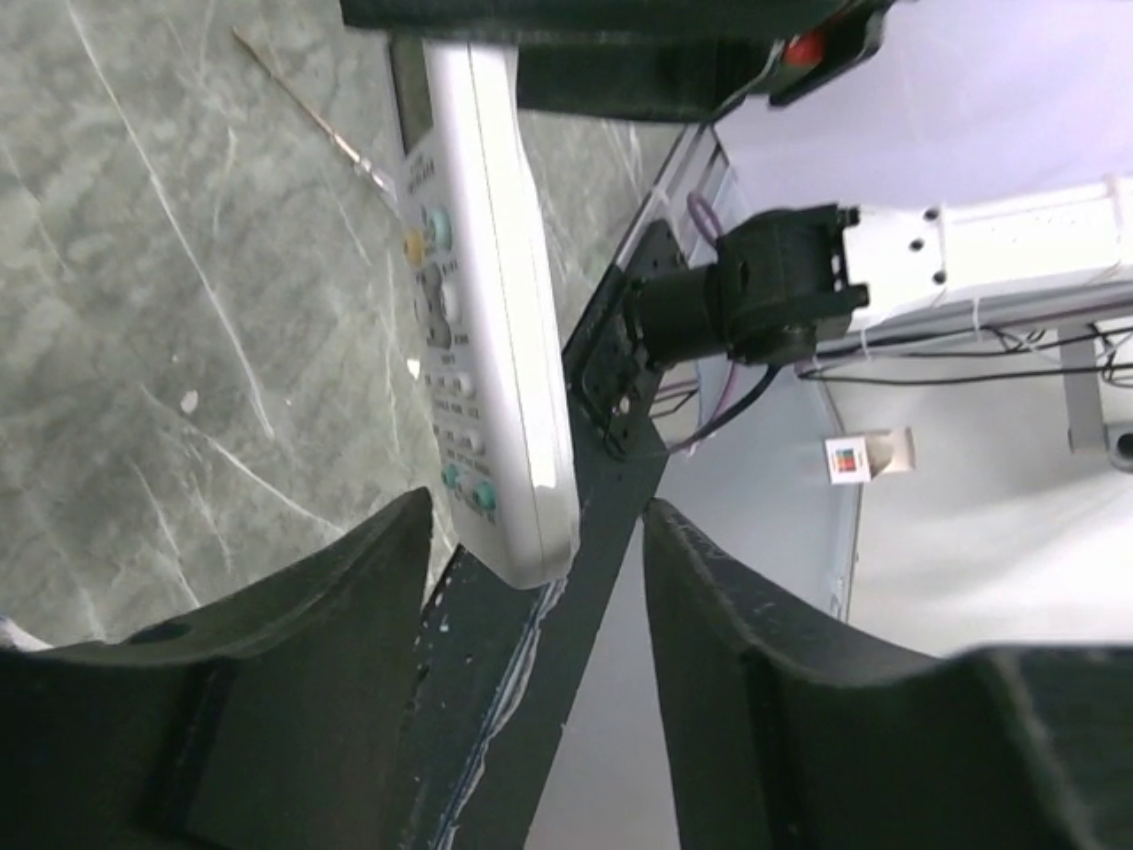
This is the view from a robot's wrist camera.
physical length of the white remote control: 10 cm
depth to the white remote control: 12 cm
